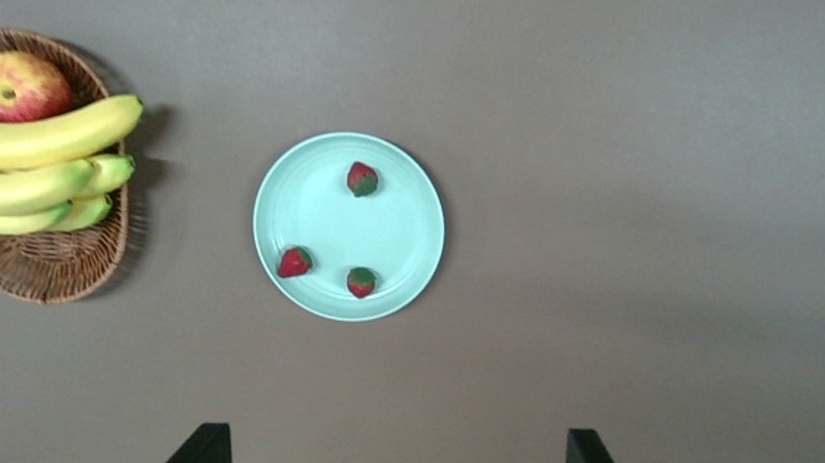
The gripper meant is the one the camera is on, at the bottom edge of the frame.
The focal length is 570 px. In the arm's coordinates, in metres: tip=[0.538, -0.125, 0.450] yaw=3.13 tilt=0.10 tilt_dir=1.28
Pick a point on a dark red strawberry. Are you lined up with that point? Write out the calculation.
Dark red strawberry: at (361, 180)
Spot straight below the gripper: (437, 228)
Gap right in the picture ~ -0.077 m
Gap up in the picture ~ 0.052 m
Picture right, in the arm's axes = (cos(yaw), sin(yaw)) = (cos(3.13), sin(3.13)) = (-1.000, 0.012)
Picture up, in the arm's axes = (-sin(yaw), cos(yaw)) = (-0.012, -1.000)
Move = gap right * picture right + gap up * picture up = -0.077 * (-1.000, 0.012) + 0.052 * (-0.012, -1.000) = (0.076, -0.053) m
New position = tip + move = (0.538, -0.125) + (0.076, -0.053) = (0.614, -0.178) m
Distance to move = sqrt(0.076**2 + (-0.053)**2) = 0.093 m
Lined up (within 0.02 m)? 0.093 >= 0.02, so no
